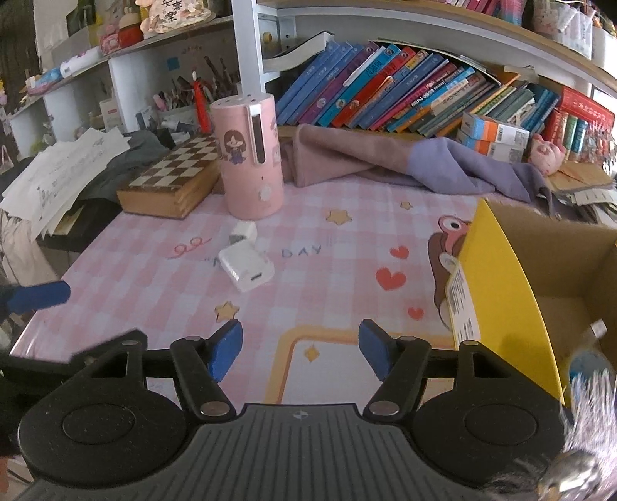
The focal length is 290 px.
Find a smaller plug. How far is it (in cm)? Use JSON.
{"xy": [243, 232], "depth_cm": 33.9}
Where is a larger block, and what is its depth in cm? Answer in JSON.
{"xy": [246, 267], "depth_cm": 29.8}
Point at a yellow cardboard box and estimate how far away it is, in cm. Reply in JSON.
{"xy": [501, 300], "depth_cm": 16.6}
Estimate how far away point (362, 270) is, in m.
0.319
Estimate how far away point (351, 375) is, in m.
0.229
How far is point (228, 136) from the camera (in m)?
0.320
